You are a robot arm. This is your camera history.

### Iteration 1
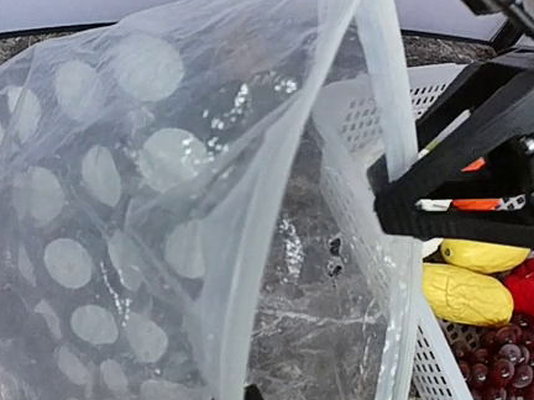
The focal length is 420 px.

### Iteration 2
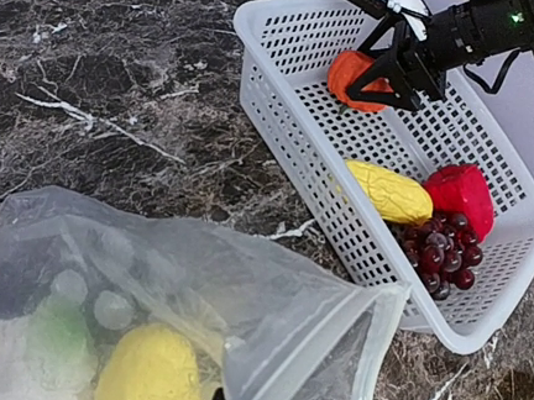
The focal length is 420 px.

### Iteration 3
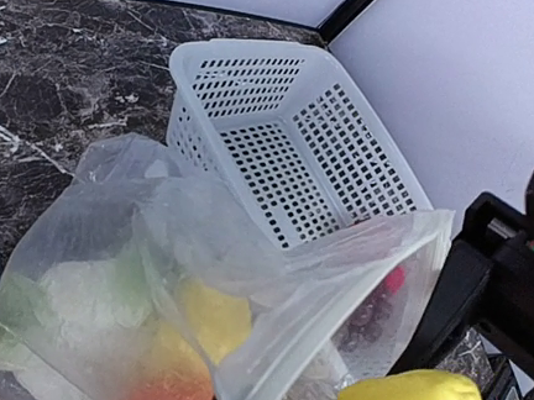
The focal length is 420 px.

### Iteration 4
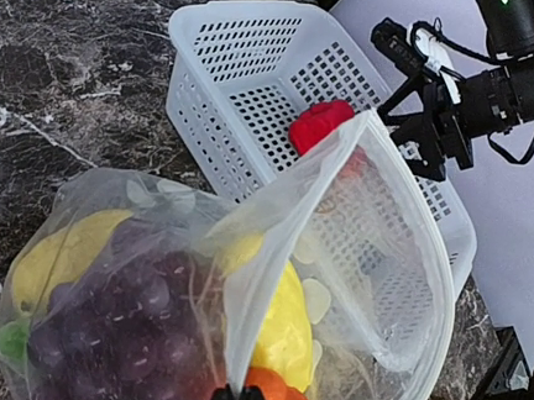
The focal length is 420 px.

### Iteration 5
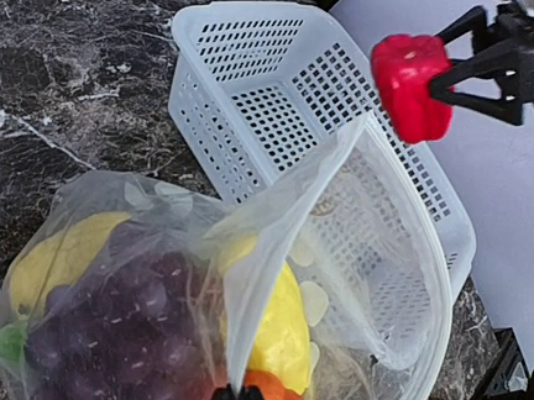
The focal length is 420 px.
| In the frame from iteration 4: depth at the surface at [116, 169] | 31.2 centimetres |
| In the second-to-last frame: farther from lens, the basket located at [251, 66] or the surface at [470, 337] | the surface at [470, 337] |
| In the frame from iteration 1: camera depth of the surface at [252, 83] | 14.2 centimetres |
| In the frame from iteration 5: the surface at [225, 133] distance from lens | 34.6 centimetres |
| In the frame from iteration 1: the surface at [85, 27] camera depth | 45.4 centimetres |
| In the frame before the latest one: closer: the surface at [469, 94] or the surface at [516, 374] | the surface at [469, 94] |
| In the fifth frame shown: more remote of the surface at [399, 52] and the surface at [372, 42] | the surface at [372, 42] |
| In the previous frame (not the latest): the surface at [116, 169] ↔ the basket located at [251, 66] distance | 22.6 centimetres |
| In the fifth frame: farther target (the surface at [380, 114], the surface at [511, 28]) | the surface at [380, 114] |
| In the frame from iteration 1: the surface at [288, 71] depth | 13.7 centimetres |
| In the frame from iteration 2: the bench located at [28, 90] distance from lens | 33.7 centimetres |
